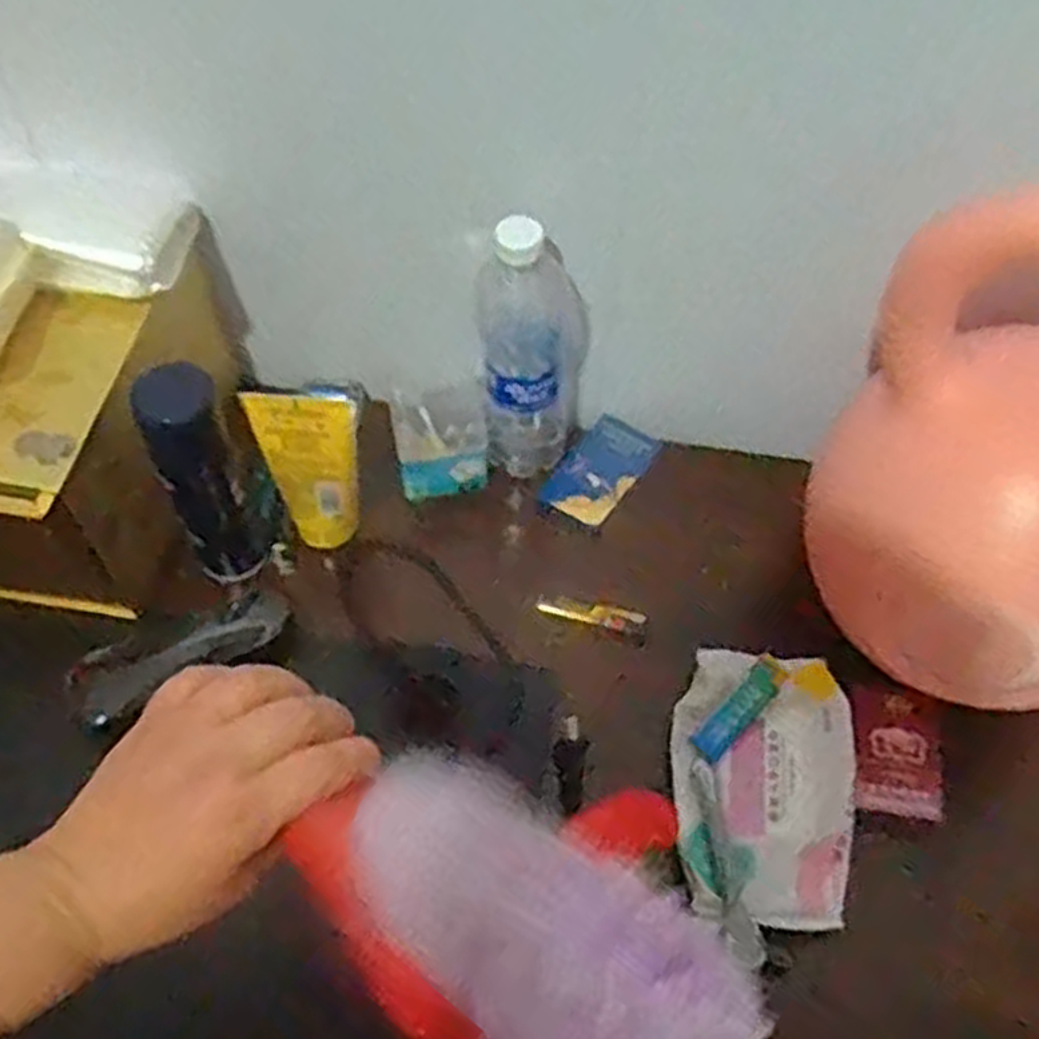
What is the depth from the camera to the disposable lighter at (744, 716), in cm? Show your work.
Edge pixels: (779, 663), (699, 756)
Physical span parallel to the image plane ≈ 8.1 cm
Span in pixels = √((779 - 699)² + (756 - 663)²) = 123 px
Focal length ≈ 1040 px
Depth = focal length × physical span / span in pixels = 1040 × 8.1 / 123 = 68.5 cm
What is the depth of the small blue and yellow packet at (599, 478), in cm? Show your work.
Edge pixels: (634, 427), (562, 513)
Physical span parallel to the image plane ≈ 8.7 cm
Span in pixels = √((634 - 562)² + (513 - 427)²) = 112 px
Depth = focal length × physical span / span in pixels = 1040 × 8.7 / 112 = 80.8 cm
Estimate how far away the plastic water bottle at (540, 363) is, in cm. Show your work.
Edge pixels: (528, 217), (528, 479)
Physical span parallel to the image plane ≈ 18.5 cm
Span in pixels = 479 - 217 = 262 px
Depth = focal length × physical span / span in pixels = 1040 × 18.5 / 262 = 73.4 cm
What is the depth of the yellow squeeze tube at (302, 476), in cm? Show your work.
Edge pixels: (316, 393), (316, 550)
Physical span parallel to the image plane ≈ 11.0 cm
Span in pixels = 550 - 393 = 157 px
Depth = focal length × physical span / span in pixels = 1040 × 11.0 / 157 = 72.9 cm
